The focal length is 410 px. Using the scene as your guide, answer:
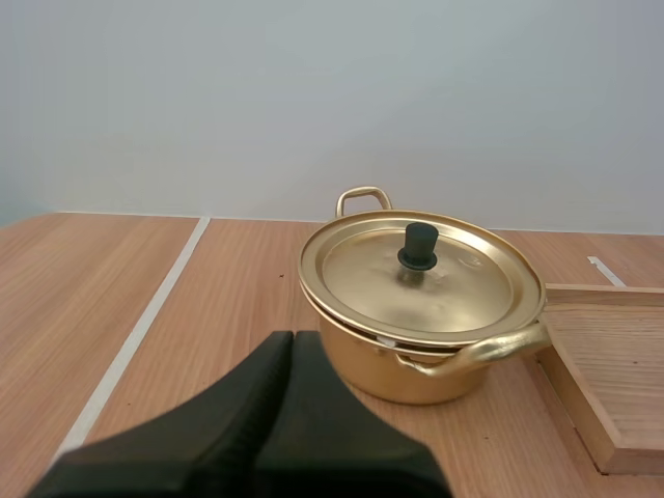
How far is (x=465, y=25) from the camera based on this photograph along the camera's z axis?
15.17 inches

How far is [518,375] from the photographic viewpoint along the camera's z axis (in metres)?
0.299

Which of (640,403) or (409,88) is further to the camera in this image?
(409,88)

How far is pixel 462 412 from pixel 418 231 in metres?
0.124

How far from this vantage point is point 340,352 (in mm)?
265

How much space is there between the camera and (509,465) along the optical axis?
9.35 inches

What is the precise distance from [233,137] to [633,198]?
18.66 inches

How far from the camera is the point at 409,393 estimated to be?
25.9 centimetres

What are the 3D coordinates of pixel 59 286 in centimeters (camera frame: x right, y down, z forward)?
(-25.4, 4.0, 36.7)

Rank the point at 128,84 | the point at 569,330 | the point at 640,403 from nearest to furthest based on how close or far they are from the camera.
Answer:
the point at 640,403 → the point at 569,330 → the point at 128,84

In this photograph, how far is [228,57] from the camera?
0.402m

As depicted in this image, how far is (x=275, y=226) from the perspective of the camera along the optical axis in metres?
0.485

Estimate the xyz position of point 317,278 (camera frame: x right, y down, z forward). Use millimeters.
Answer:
(-13, 24, 271)

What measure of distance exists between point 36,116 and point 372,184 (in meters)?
0.374

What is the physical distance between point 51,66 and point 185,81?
0.439ft

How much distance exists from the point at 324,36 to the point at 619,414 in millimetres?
392

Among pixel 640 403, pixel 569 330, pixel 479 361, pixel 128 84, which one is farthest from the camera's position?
pixel 128 84

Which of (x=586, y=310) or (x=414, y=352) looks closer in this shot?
(x=414, y=352)

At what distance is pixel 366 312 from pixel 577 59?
1.156 feet

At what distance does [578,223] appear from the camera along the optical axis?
0.498 meters

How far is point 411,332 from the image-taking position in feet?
0.741

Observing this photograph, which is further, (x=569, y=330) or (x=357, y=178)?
(x=357, y=178)

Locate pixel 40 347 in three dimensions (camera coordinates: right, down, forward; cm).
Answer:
(-22.4, 7.9, 30.3)
